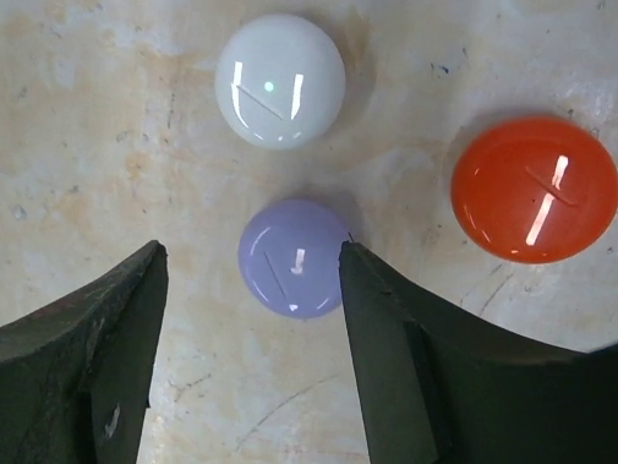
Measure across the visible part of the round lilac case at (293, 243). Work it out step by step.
Physical size ≈ 4.7 cm
Endpoints: (284, 315), (300, 199)
Size in the image = √((300 − 284)² + (315 − 199)²) = 117 px
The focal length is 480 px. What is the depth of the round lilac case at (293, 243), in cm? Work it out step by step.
Distance from the camera = focal length × physical size / size in the image = 480 × 4.7 / 117 = 19.3 cm
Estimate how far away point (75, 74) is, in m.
0.22
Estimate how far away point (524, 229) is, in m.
0.15
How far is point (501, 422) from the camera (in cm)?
5.4
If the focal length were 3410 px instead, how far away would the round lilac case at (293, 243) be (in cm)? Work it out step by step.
Distance from the camera = focal length × physical size / size in the image = 3410 × 4.7 / 117 = 137.0 cm
